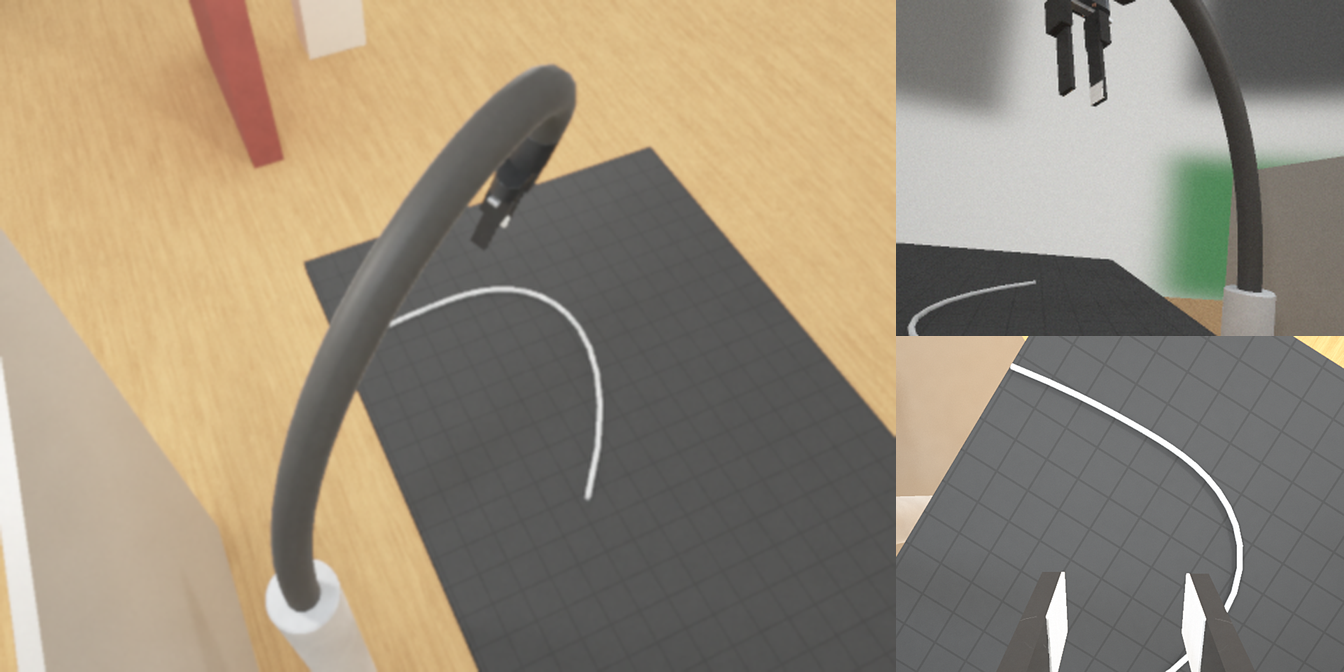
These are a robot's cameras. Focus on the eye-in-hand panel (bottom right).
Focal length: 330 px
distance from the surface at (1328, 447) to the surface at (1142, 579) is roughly 24.7 centimetres
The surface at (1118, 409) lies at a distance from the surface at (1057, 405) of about 6.6 centimetres.
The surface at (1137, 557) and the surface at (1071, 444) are 14.3 centimetres apart.
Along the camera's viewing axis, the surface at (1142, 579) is 36.6 centimetres out.
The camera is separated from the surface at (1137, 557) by 36.5 centimetres.
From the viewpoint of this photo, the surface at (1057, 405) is 35.9 centimetres away.
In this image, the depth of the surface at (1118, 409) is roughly 35.9 centimetres.
